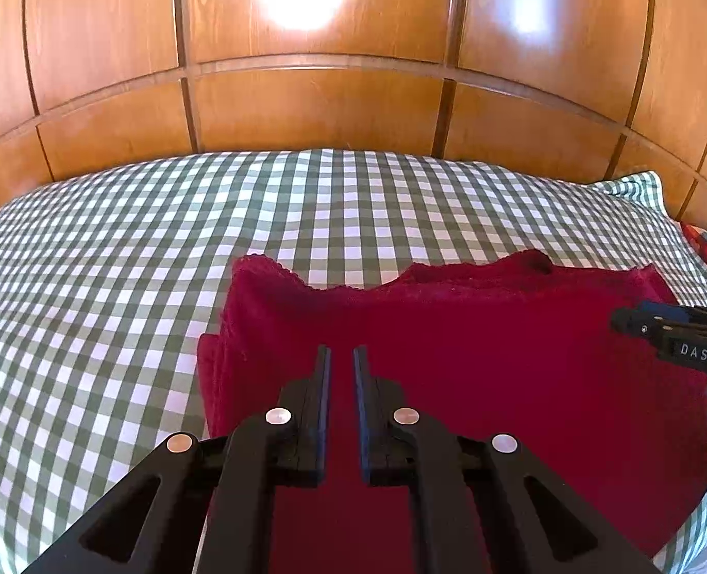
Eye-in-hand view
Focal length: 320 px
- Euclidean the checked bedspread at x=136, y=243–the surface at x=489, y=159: 527 millimetres
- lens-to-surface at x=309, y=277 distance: 262 millimetres
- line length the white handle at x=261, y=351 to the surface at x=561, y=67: can't see any white handle
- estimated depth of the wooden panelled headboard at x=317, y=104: 412 millimetres
